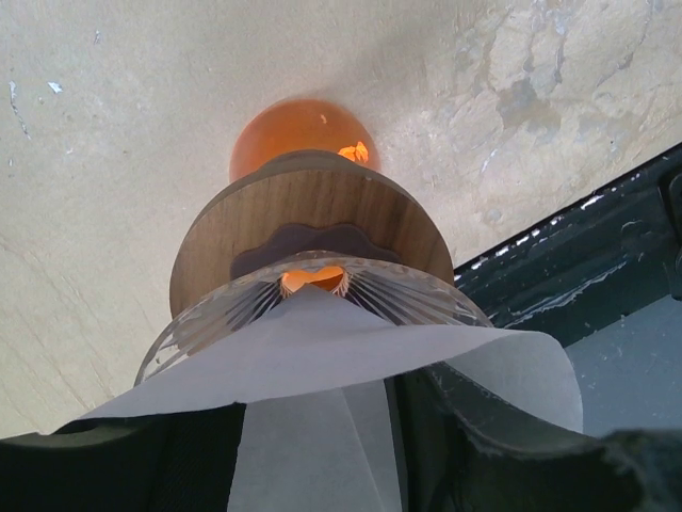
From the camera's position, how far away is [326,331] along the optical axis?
0.102m

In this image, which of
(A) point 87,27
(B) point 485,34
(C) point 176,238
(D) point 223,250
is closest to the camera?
(D) point 223,250

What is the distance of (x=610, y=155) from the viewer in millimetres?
300

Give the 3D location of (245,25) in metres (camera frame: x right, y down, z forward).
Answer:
(-0.050, -0.122, 0.243)

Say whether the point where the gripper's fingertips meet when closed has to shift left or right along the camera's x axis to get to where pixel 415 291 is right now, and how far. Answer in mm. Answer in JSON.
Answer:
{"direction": "right", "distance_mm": 25}

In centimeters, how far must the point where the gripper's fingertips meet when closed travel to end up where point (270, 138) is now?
14.7

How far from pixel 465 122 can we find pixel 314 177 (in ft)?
0.569

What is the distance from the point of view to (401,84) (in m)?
0.266

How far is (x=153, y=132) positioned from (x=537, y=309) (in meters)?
0.292

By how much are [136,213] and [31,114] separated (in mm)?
75

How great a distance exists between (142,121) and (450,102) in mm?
179

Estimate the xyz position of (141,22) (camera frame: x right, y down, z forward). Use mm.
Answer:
(-103, -120, 238)

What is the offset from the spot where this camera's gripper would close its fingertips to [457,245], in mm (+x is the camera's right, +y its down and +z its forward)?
(87, -33, 173)

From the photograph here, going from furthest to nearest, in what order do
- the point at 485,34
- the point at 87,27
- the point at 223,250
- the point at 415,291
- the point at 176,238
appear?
1. the point at 176,238
2. the point at 485,34
3. the point at 87,27
4. the point at 223,250
5. the point at 415,291

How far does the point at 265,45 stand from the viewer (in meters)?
0.249

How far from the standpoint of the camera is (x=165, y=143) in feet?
0.879

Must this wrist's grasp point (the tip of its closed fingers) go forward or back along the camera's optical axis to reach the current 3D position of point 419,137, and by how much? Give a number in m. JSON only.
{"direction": "forward", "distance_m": 0.133}

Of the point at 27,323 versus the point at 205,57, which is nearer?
the point at 205,57

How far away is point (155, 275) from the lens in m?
0.307

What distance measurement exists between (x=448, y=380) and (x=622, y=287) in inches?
12.15

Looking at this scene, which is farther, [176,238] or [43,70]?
[176,238]

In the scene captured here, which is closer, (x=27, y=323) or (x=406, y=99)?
(x=406, y=99)

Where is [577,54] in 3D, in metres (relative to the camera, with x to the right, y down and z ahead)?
(0.140, -0.119, 0.268)

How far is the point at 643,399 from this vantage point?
0.406m

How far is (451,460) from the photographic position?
0.076 m

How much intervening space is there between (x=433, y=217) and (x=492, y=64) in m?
0.099

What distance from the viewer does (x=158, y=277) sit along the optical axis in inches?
12.12
